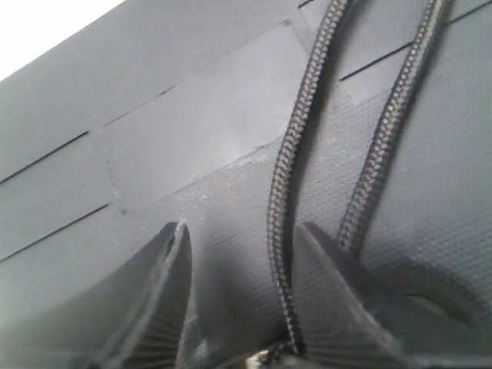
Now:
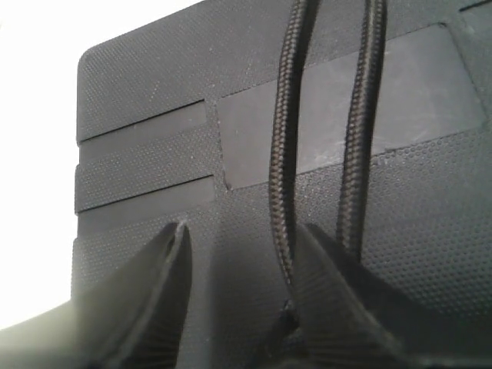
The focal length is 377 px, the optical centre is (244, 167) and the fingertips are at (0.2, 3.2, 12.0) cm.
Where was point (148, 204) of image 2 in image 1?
[49, 247]
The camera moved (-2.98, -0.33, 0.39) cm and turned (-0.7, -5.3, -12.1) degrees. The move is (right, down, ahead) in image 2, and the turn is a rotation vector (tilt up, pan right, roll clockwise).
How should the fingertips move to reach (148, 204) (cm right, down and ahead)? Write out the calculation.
Match in image 1: (49, 247)
Lens distortion: small
Corrected for the turn = (49, 247) rotated by (0.7, 5.3, 12.1) degrees = (80, 202)
Shift in x = 80 - 148 = -68 px
Pixels from centre = 80 - 244 = -164 px
Depth = (focal length * move right - pixels from centre * move ahead) / shift = (377 * (-2.98) - (-164) * 0.39) / (-68) = (-1123.46 - (-63.96)) / (-68) = -1059.5 / (-68) = 15.6 cm
Right of the camera = (x - centre x) * depth / focal length = (148 - 244) * 15.6 / 377 = -4.0 cm
Down from the camera = (y - centre y) * depth / focal length = (204 - 167) * 15.6 / 377 = 1.5 cm
From the fingertips = (right, down, depth) - fingertips = (-4.0, 1.5, 15.6) - (0.2, 3.2, 12.0) = (-4.2, -1.7, 3.6) cm
Would closing now pinch that exact spot? no
